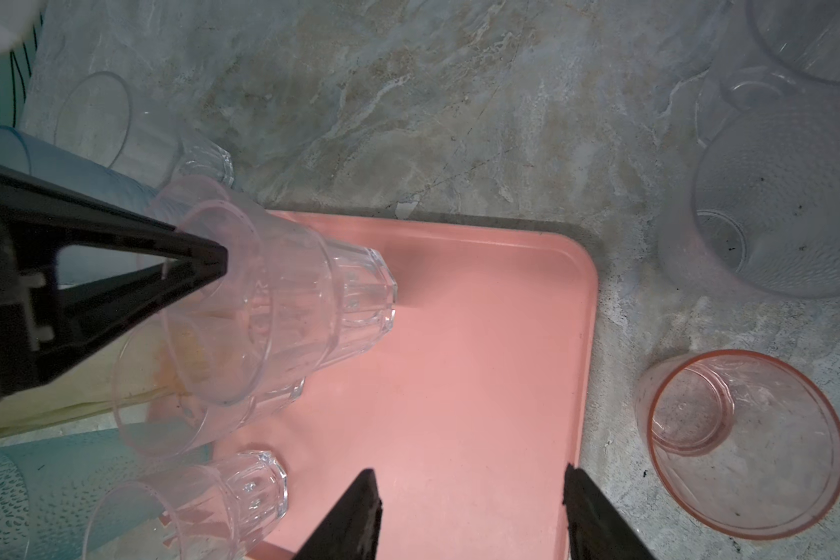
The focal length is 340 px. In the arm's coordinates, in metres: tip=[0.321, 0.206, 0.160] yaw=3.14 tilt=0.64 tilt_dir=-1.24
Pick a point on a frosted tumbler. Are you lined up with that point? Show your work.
Frosted tumbler: pixel (161, 155)
Spot straight below the gripper: (517, 401)
Gap right in the image ≈ -0.271 m
Gap up in the image ≈ 0.177 m
Image right, in the arm's axes = (cos(yaw), sin(yaw)) = (cos(3.14), sin(3.14)) = (-1.000, 0.002)
Image up, in the arm's axes = (-sin(yaw), cos(yaw)) = (-0.002, -1.000)
Move = gap right · image right + gap up · image up = -0.271 · (-1.000, 0.002) + 0.177 · (-0.002, -1.000) = (0.271, -0.178) m
Goal = tip + move = (0.321, 0.206) + (0.271, -0.178) = (0.592, 0.028) m
Distance to move = √(0.271² + (-0.178)²) = 0.324 m
Lined up (within 0.02 m)? 0.324 ≥ 0.02, so no
